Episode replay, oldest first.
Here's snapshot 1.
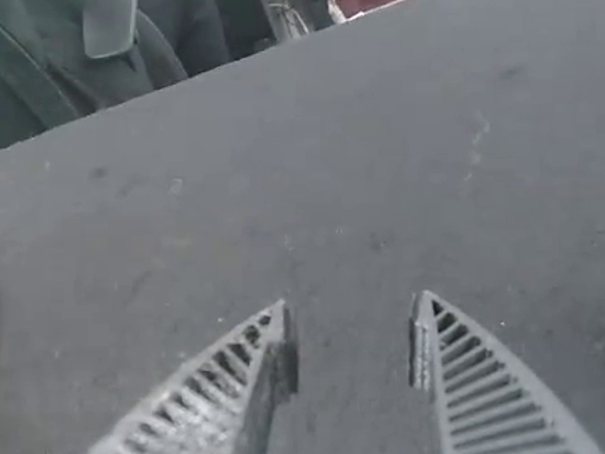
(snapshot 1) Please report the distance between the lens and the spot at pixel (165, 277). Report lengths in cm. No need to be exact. 31 cm
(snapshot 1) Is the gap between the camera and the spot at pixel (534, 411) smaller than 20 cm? Yes
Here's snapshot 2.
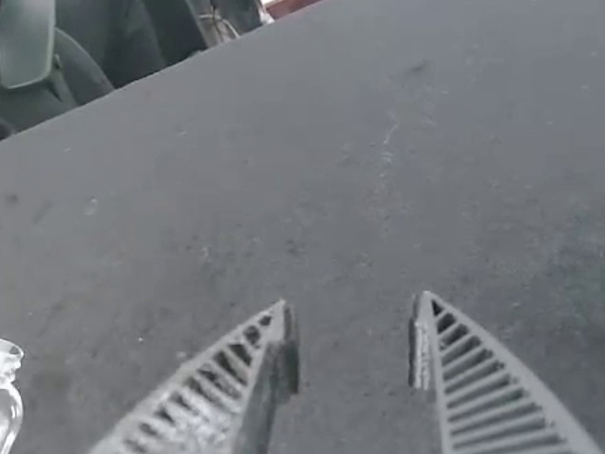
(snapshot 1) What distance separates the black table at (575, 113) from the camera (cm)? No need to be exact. 30 cm
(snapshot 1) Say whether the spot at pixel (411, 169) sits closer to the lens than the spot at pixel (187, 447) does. No
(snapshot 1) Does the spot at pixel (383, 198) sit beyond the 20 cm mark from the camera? Yes
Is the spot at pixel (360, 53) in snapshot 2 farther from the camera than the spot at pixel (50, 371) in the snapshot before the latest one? Yes
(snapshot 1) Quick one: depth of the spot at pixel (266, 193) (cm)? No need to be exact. 33 cm
